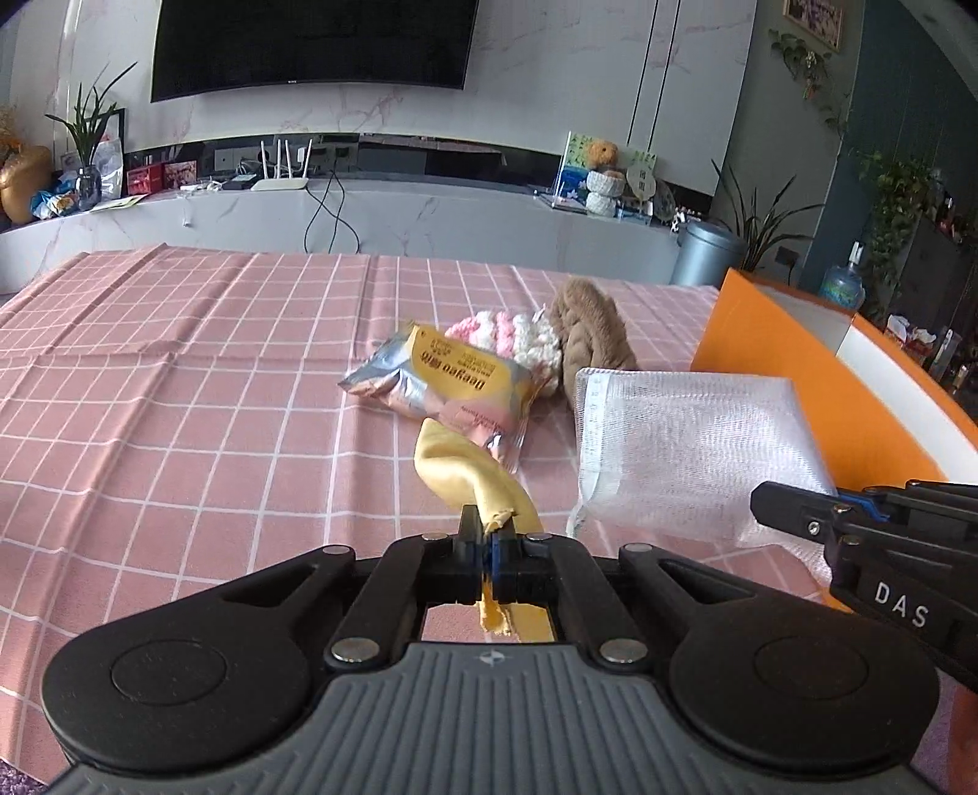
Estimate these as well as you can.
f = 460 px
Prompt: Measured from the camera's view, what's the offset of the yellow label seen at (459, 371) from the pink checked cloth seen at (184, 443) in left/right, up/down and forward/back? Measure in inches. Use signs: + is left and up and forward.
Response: -7.1, +1.8, +1.9

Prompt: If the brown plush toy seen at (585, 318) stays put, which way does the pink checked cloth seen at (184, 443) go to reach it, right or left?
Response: right

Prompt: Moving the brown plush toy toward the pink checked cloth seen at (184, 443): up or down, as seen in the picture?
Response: down

